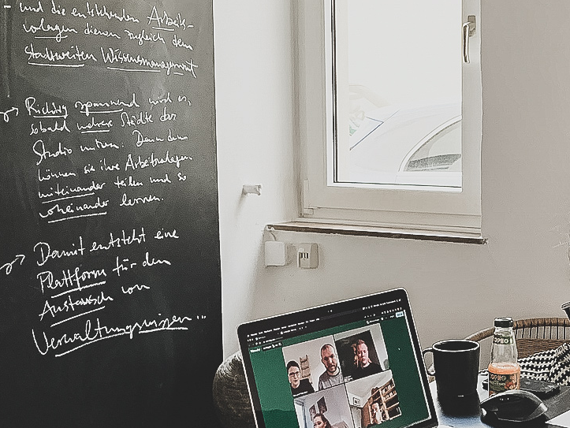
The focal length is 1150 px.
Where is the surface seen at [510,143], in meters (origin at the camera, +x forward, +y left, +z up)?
(3.61, -0.71, 0.22)

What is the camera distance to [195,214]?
360cm

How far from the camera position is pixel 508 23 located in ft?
11.8

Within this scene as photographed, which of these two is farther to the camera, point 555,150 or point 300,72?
point 300,72

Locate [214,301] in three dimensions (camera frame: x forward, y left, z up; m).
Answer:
(3.71, 0.22, -0.28)

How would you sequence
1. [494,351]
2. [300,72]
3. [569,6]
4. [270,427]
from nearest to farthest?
1. [270,427]
2. [494,351]
3. [569,6]
4. [300,72]

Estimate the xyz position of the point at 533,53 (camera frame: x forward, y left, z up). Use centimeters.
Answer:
(355, -76, 49)

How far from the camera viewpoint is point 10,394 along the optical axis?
289 centimetres

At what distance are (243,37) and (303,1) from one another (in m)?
0.37

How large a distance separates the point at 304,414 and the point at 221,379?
1.65 metres

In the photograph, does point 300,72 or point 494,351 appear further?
point 300,72

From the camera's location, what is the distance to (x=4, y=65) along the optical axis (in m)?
2.88

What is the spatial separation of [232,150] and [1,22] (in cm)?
114

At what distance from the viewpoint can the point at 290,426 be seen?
1868 millimetres

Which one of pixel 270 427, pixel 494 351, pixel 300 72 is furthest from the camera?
pixel 300 72

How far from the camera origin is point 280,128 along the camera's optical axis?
13.6 ft

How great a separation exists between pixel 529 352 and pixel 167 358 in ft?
3.62

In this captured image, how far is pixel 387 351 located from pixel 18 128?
128cm

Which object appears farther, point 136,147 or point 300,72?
point 300,72

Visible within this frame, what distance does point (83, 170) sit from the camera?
313 cm

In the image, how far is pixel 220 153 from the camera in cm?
380

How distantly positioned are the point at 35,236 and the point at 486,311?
4.89 ft

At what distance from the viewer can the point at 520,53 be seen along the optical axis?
3574 millimetres
